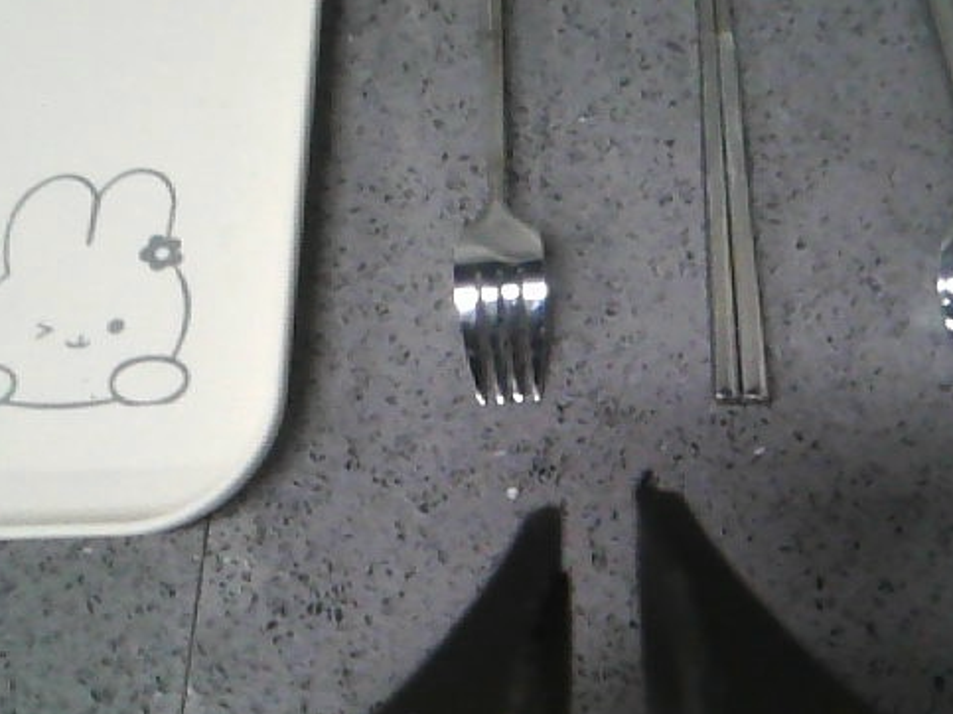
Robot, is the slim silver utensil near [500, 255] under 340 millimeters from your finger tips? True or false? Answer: true
